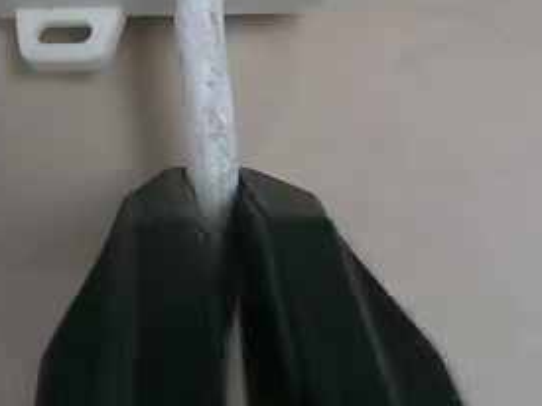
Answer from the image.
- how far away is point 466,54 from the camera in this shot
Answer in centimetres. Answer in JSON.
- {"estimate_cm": 11.8}
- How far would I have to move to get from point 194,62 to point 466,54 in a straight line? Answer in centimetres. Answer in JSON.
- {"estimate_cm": 4.3}
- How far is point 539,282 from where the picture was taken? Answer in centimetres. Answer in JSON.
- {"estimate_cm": 11.1}
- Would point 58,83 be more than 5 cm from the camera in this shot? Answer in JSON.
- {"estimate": true}
